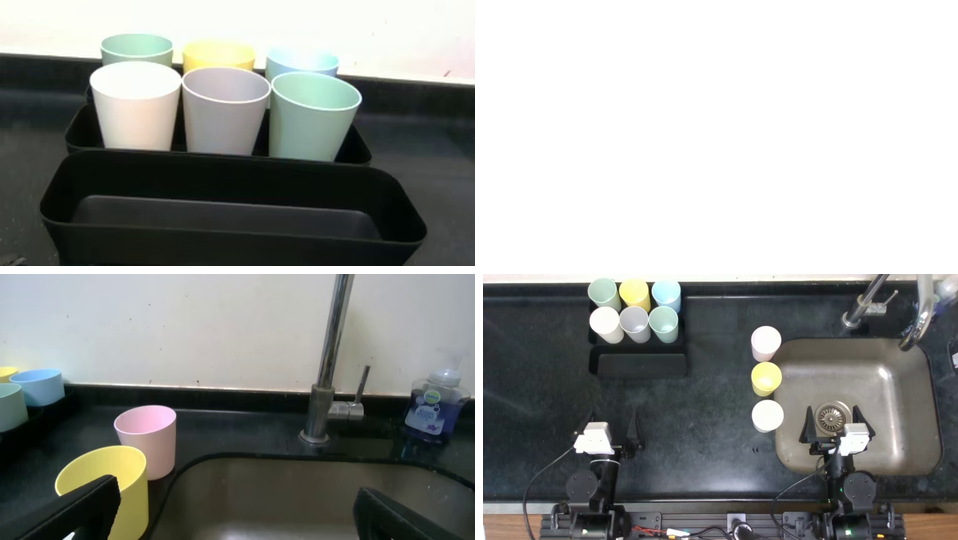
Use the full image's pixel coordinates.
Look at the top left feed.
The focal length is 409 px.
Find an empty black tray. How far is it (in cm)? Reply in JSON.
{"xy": [224, 219], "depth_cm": 33.2}
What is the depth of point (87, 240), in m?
0.267
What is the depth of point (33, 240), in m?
0.303
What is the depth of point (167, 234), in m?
0.259
